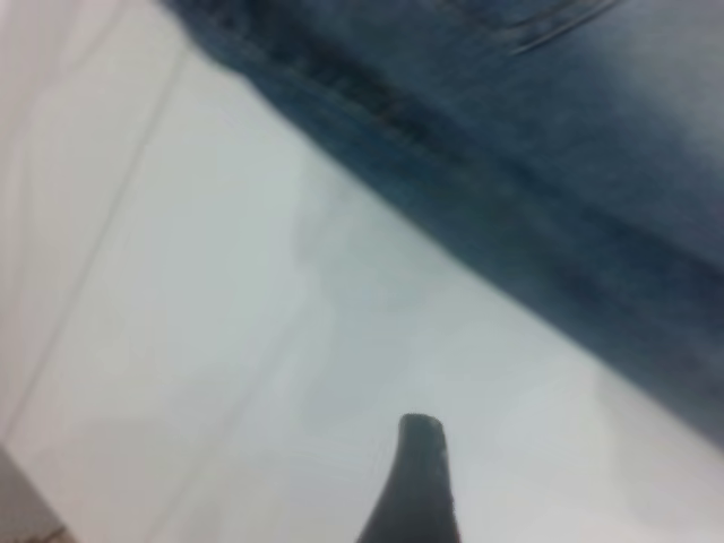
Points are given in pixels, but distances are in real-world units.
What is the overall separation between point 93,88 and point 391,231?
253 millimetres

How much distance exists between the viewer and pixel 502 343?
12.56 inches

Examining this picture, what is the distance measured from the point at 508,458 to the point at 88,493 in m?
0.28

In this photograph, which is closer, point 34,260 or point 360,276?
point 360,276

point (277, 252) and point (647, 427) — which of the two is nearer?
point (647, 427)

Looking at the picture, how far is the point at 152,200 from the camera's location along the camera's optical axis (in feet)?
1.43

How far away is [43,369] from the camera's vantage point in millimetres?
472

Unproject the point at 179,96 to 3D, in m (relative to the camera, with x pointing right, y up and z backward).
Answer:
(-0.110, 0.113, -0.431)

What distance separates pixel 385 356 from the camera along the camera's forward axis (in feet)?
1.15

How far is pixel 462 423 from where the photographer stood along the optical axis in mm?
326

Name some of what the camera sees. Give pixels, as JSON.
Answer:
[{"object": "denim", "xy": [544, 147]}]

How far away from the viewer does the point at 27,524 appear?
1.499 feet

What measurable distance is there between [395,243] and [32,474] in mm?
303

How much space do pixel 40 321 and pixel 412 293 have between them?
281 millimetres

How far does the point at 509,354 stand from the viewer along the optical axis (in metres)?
0.32

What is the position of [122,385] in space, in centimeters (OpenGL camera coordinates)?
(-14.6, -6.8, -43.5)

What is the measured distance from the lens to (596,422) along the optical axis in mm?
297

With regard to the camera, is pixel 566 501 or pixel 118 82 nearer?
pixel 566 501
